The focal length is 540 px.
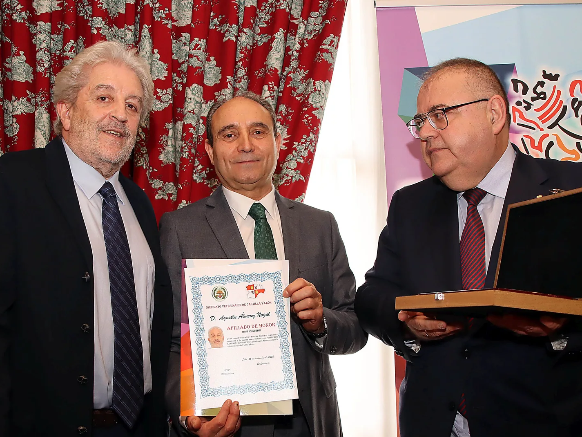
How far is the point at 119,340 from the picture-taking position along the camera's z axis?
1.89 m

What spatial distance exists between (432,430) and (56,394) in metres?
1.26

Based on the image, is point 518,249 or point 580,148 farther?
point 580,148

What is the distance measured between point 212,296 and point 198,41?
201 cm

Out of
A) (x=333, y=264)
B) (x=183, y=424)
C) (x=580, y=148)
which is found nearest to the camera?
(x=183, y=424)

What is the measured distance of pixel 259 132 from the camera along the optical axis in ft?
8.22

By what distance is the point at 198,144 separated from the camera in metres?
3.34

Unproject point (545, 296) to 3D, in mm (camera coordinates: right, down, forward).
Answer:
(656, 201, 1398)

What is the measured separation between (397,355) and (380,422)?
56 cm

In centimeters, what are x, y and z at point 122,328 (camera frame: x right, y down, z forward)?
(-59, 39, 190)

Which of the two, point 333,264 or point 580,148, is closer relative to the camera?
point 333,264

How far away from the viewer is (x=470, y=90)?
82.6 inches

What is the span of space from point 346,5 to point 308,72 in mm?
494

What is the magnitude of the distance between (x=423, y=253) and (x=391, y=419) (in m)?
1.68

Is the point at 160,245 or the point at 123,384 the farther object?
the point at 160,245

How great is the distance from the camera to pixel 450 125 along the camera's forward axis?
2098 millimetres

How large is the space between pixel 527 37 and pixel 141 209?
2.40 metres

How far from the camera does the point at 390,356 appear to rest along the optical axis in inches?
133

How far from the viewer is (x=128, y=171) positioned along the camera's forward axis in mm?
3376

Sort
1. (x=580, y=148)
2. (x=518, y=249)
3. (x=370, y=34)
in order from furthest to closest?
1. (x=370, y=34)
2. (x=580, y=148)
3. (x=518, y=249)

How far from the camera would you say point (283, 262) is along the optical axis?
6.45 feet

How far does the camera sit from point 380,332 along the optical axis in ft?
6.80

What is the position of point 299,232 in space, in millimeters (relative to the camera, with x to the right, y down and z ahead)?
(37, 63, 2436)
